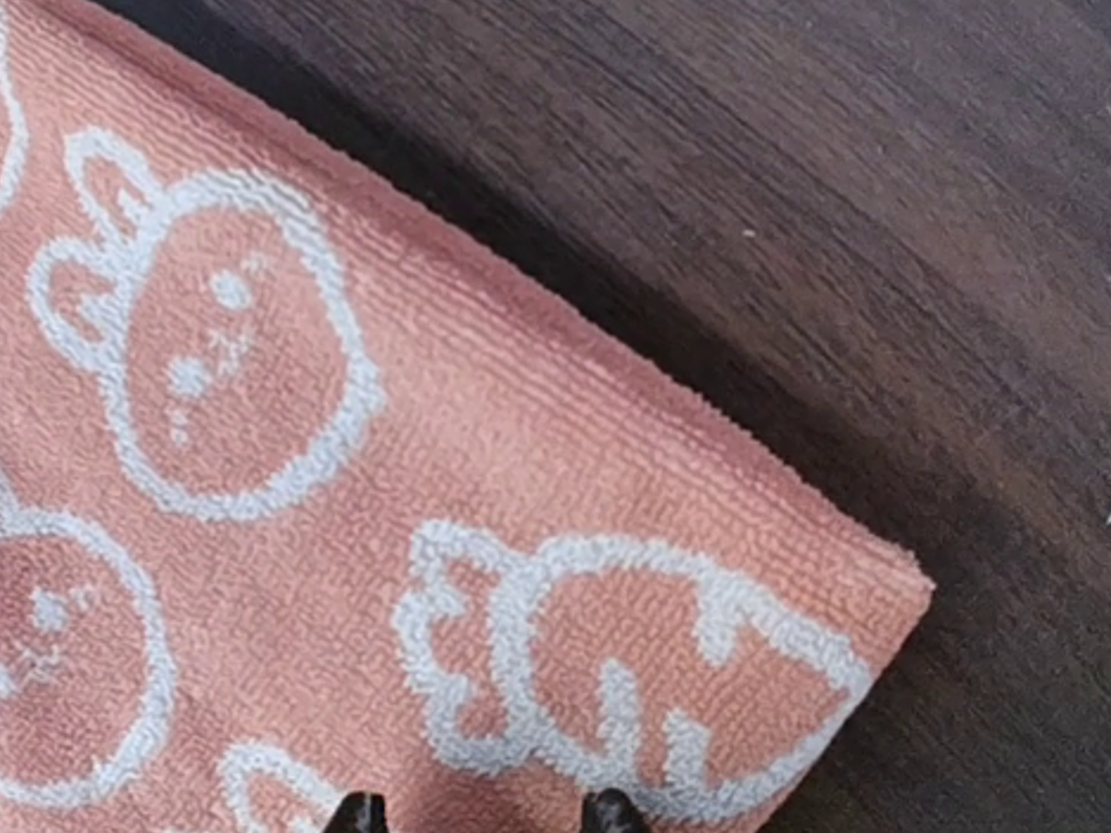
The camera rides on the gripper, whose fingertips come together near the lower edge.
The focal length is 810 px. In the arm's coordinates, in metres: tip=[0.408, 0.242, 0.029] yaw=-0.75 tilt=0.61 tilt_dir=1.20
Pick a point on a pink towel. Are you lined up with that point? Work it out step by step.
Pink towel: at (236, 501)
Where the gripper would land if it went straight down: (487, 824)
Error right in the picture: about -0.034 m
Error up in the picture: about 0.042 m
Picture right, in the arm's axes = (cos(yaw), sin(yaw)) = (cos(-0.75), sin(-0.75)) = (0.732, -0.682)
Picture up, in the arm's axes = (-sin(yaw), cos(yaw)) = (0.682, 0.732)
Move = error right * picture right + error up * picture up = -0.034 * (0.732, -0.682) + 0.042 * (0.682, 0.732) = (0.004, 0.054) m
Goal = tip + move = (0.408, 0.242) + (0.004, 0.054) = (0.412, 0.296) m
Length of the move = sqrt(0.004^2 + 0.054^2) = 0.054 m
Lined up (within 0.02 m)? 0.054 >= 0.02, so no
